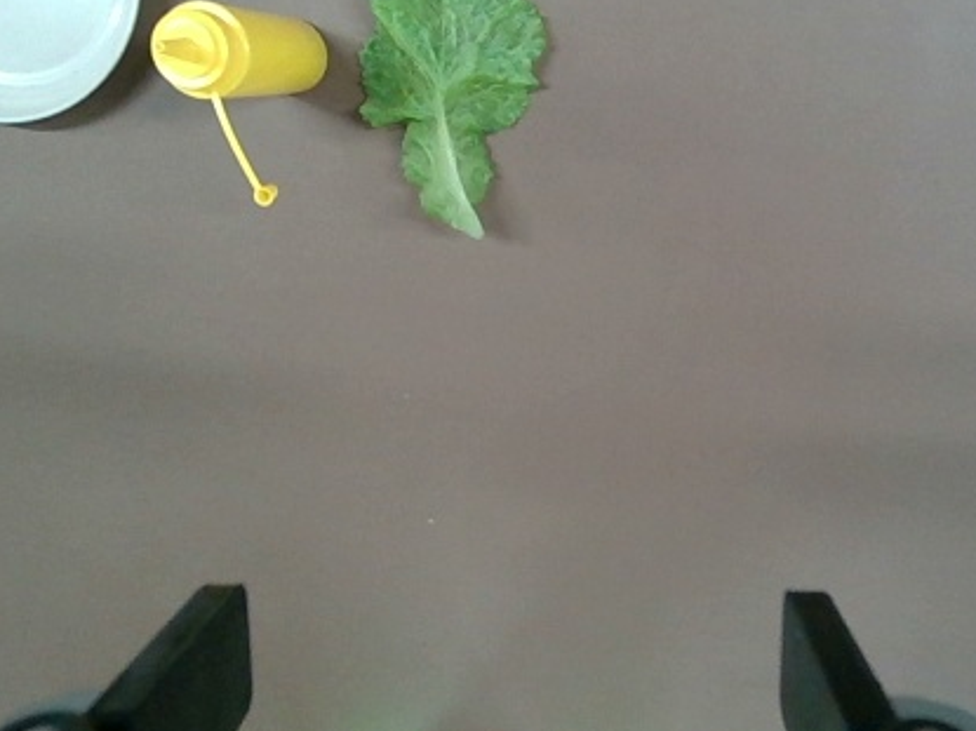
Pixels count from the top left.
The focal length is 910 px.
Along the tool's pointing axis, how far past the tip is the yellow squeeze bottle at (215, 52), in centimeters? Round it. 30cm
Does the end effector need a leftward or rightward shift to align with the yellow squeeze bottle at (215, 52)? left
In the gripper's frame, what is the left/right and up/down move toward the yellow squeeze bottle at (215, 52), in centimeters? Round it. left by 17cm; up by 14cm
